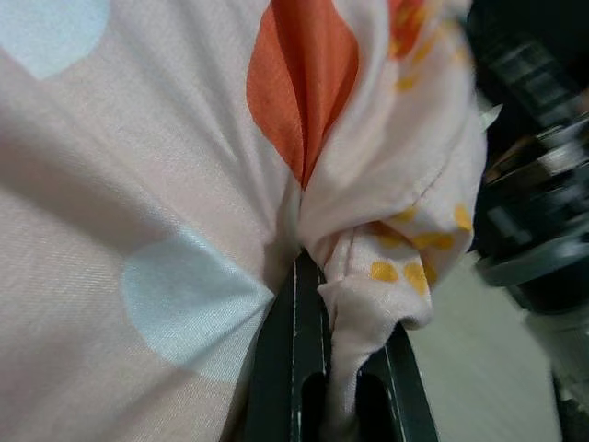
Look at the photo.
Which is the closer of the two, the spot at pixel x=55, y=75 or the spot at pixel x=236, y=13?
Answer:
I'd say the spot at pixel x=55, y=75.
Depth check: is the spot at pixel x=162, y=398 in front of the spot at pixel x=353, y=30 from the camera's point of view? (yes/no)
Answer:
yes
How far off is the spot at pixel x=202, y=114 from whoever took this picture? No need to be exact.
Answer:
8 centimeters from the camera.
